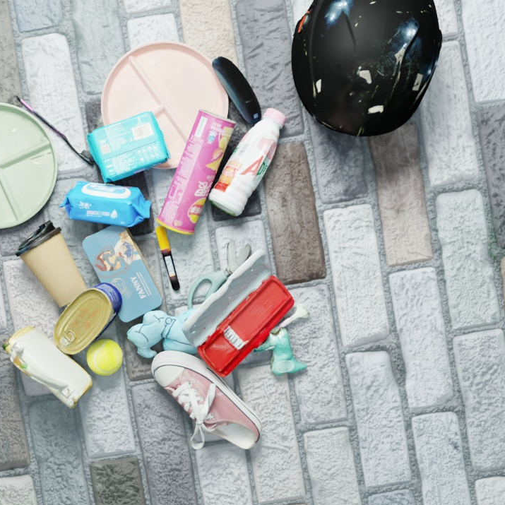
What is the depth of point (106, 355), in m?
1.143
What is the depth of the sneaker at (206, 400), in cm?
115.1
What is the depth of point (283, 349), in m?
1.163
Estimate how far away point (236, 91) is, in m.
1.146
